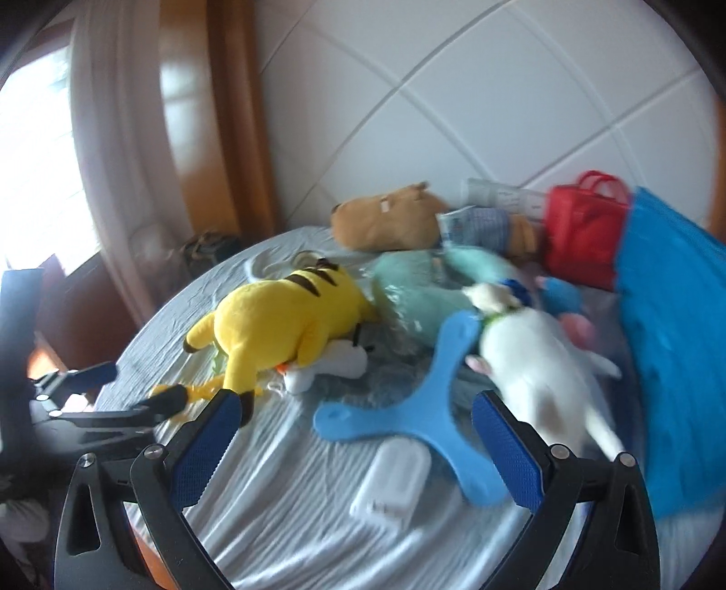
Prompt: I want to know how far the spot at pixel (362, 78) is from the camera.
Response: 0.583 m

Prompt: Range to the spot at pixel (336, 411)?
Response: 0.354 m

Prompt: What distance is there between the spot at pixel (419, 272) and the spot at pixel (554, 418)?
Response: 0.312 m

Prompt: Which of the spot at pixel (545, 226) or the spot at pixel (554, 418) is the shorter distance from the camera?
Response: the spot at pixel (554, 418)

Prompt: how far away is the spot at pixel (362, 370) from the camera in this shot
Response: 0.396 m

